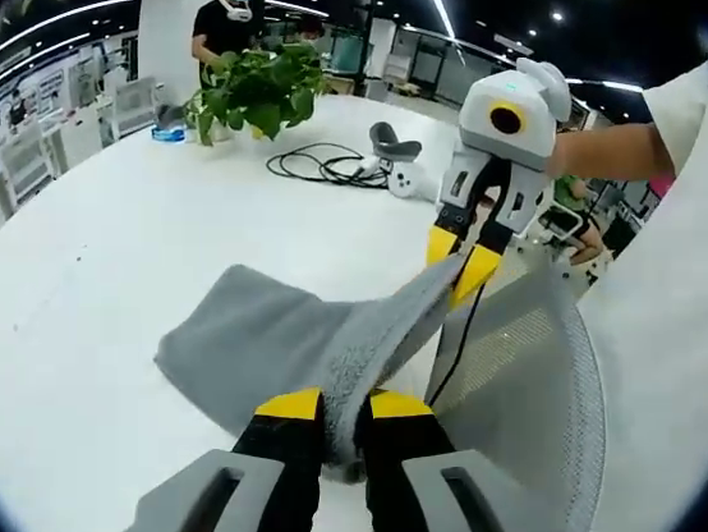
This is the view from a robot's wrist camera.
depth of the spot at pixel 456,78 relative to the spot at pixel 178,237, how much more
about 449.0 centimetres
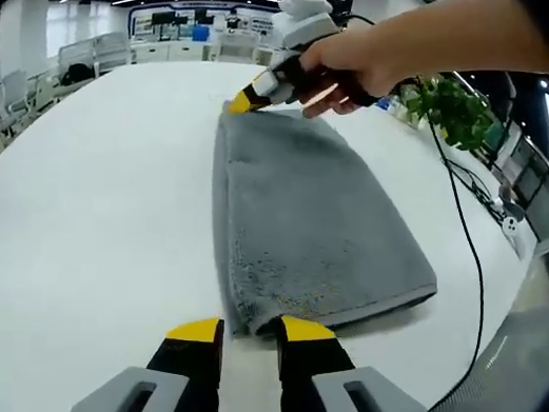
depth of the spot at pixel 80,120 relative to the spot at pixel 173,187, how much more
about 7.5 centimetres
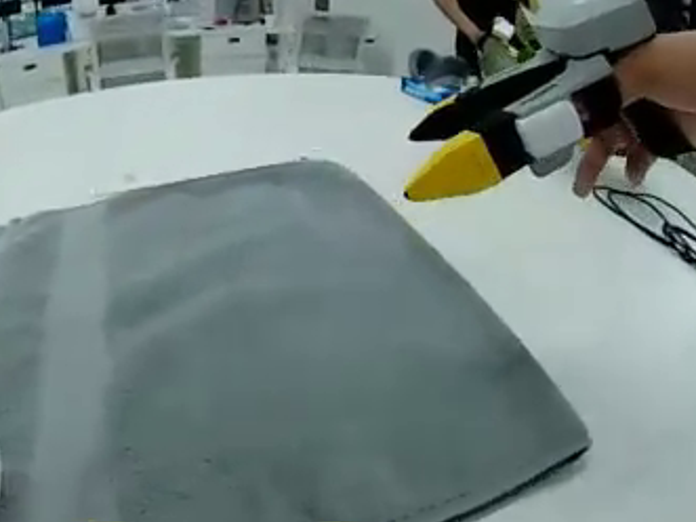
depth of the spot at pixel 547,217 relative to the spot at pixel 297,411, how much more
about 28.5 centimetres
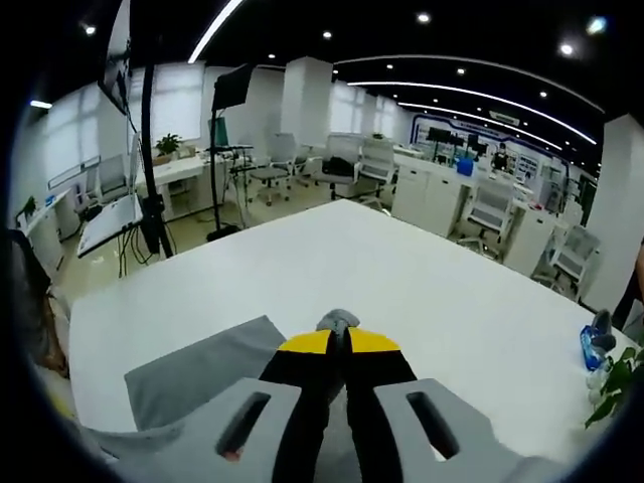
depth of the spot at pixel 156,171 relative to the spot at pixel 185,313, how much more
about 118.6 centimetres
